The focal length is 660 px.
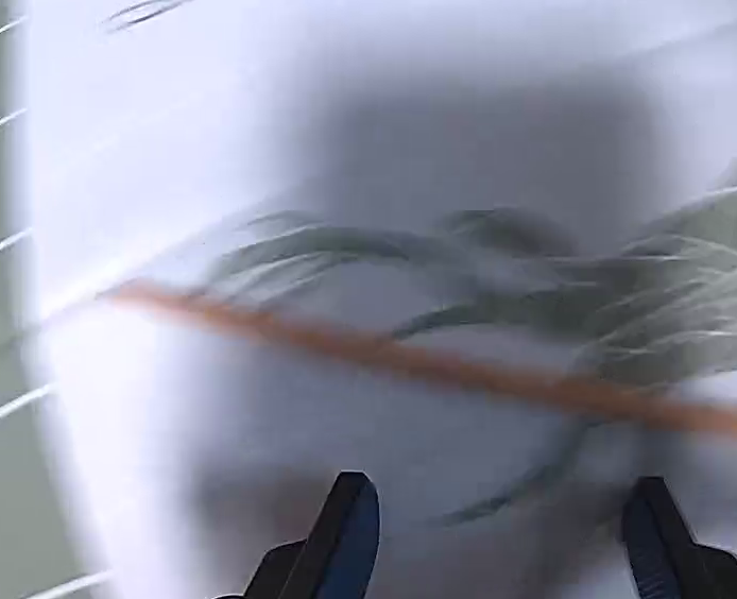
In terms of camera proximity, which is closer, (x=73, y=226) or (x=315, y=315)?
(x=315, y=315)

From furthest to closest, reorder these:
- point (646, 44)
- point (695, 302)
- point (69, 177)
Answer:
1. point (69, 177)
2. point (646, 44)
3. point (695, 302)

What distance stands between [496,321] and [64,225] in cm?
12.1

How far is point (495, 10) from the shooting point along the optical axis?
6.51 inches

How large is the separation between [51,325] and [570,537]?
0.14 m

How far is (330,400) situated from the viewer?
0.460ft

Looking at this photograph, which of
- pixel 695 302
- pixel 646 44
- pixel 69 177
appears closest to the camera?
pixel 695 302

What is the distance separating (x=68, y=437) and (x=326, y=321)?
73mm

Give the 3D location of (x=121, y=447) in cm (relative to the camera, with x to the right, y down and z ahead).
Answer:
(-6.0, 3.4, 14.6)

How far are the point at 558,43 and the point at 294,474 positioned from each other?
0.13 meters

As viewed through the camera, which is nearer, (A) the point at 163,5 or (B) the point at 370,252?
(B) the point at 370,252

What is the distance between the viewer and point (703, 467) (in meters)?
0.12

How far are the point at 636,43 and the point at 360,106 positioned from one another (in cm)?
7.5

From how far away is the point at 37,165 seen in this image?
180mm

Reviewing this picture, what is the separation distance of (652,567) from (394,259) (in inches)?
3.38

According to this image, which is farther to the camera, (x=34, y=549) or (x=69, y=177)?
(x=69, y=177)

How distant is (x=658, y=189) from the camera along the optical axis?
14.1 centimetres

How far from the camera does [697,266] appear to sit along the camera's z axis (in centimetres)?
13.3

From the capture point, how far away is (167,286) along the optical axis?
0.16 m

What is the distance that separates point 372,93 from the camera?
0.534 feet

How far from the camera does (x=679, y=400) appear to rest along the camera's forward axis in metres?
0.12

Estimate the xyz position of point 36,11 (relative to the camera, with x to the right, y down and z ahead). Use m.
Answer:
(-0.130, -0.106, 0.206)

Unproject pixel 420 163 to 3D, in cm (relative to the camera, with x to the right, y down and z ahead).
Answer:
(1.2, -3.3, 15.4)
